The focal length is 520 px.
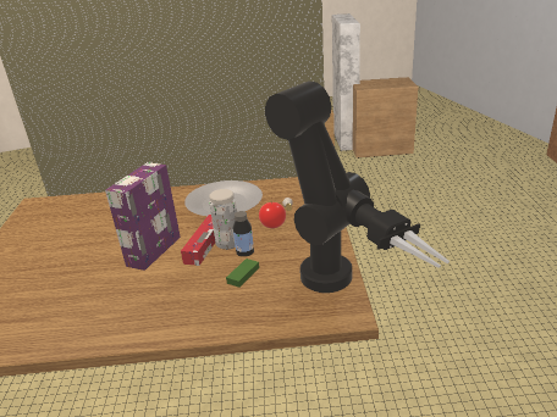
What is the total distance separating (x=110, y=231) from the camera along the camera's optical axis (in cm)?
147.6

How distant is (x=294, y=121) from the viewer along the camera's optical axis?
1.01 meters

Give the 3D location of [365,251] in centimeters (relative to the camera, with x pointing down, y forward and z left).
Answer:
(20.1, 238.1, -40.4)

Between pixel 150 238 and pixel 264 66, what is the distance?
72.8 cm

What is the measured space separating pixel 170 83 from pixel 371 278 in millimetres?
1131

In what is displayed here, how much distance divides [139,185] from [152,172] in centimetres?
6.0

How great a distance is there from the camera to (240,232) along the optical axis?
128.1 cm

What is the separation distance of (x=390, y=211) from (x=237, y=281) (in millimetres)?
385

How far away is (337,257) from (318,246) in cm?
5.6

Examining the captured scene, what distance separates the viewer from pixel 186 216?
1520mm

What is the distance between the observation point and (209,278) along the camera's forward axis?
1246 mm

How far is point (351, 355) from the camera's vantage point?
1.82 metres

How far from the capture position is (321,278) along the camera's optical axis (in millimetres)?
1155

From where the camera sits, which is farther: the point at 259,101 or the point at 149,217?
the point at 259,101

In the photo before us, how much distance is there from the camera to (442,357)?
1.77m

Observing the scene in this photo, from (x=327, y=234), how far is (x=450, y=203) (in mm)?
1839

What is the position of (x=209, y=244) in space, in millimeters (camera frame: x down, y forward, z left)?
(93, 1344, 175)

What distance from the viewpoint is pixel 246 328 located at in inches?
42.57

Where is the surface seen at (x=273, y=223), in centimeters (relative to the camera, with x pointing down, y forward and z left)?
(4.1, 139.3, 1.3)
